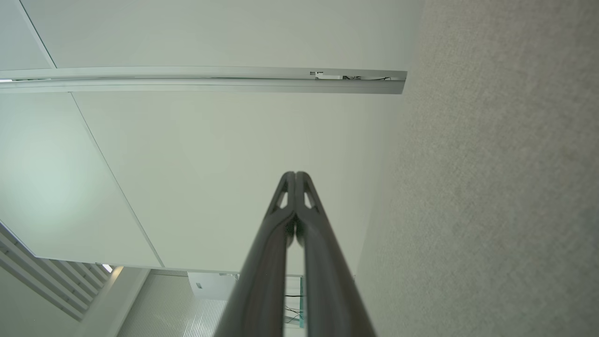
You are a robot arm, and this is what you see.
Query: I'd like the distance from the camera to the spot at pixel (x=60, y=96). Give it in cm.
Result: Roughly 69.1 centimetres from the viewpoint.
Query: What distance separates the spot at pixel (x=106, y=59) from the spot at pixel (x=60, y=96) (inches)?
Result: roughly 9.1 inches
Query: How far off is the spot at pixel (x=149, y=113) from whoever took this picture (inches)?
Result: Somewhere near 28.5 inches.
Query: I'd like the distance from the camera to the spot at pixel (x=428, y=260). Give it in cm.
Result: Its depth is about 24.6 centimetres.
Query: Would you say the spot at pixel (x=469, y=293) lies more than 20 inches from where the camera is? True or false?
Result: false
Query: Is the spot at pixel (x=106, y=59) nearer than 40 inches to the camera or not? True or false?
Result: true
